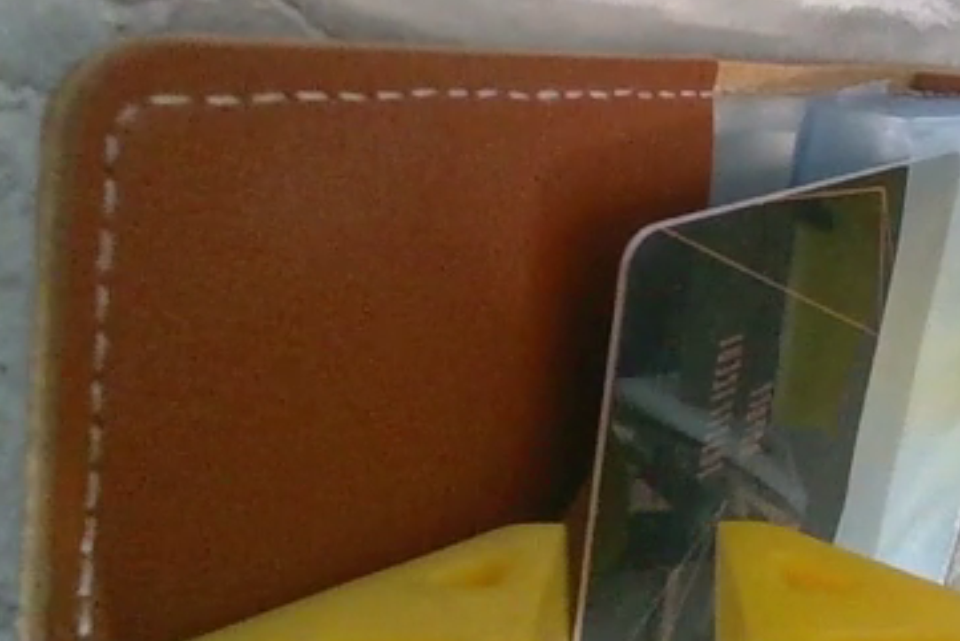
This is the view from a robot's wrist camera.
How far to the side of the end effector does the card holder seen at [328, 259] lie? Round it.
Left 2 cm.
